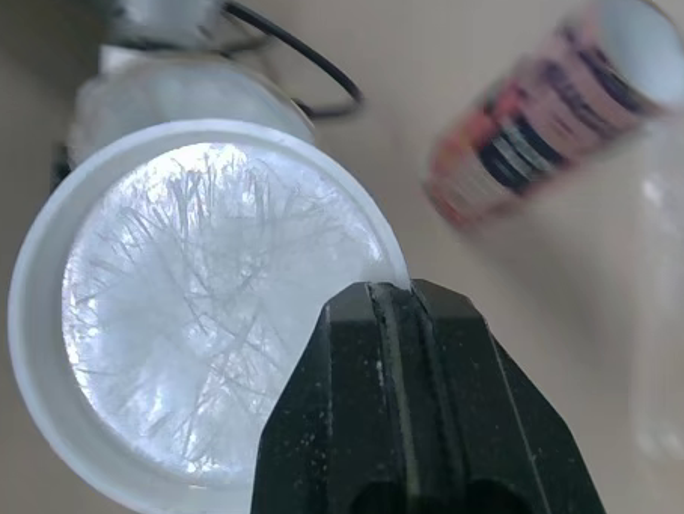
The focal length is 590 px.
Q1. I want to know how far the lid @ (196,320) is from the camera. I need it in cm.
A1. Around 11.2cm.

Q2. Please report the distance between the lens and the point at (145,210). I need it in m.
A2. Around 0.111m.

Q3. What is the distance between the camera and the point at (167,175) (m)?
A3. Around 0.110m.

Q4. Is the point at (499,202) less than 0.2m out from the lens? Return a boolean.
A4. False

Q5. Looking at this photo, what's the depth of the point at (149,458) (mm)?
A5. Around 106mm.

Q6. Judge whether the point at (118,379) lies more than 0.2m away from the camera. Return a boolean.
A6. False

